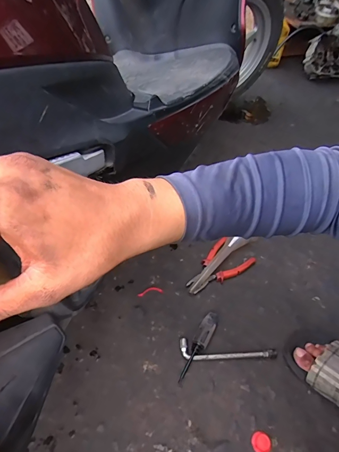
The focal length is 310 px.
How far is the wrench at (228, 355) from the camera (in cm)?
63.8
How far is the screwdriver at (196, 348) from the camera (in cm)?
63.2
